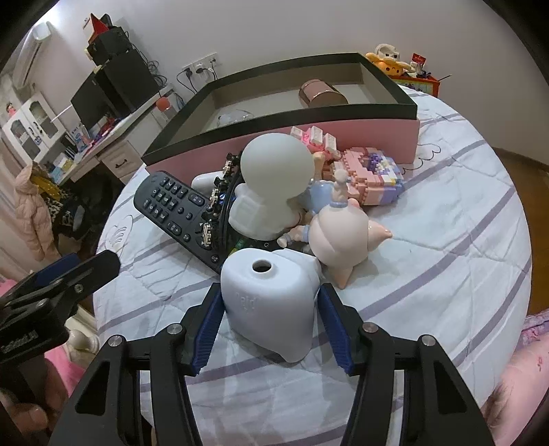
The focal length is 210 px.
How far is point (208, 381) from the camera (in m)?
0.11
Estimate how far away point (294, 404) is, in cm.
9.0
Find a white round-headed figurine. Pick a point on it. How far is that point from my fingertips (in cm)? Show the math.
Where the fingertips would meet: at (272, 293), depth ≈ 12.9 cm
White round-headed figurine: at (277, 166), depth ≈ 11.6 cm
Forward = object depth - fingertip depth = 11.6 - 12.9 = -1.3 cm
Right of the fingertips ≈ 0.3 cm
Down from the fingertips ≈ -7.6 cm
Distance = √(forward² + right² + down²) = √((-1.3)² + 0.3² + (-7.6)²) = 7.7 cm
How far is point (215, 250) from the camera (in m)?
0.14
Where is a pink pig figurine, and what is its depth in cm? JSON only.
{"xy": [342, 236], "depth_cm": 10.8}
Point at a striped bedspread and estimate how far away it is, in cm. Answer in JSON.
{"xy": [450, 276], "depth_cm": 9.8}
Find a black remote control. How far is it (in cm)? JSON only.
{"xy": [174, 206], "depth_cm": 15.8}
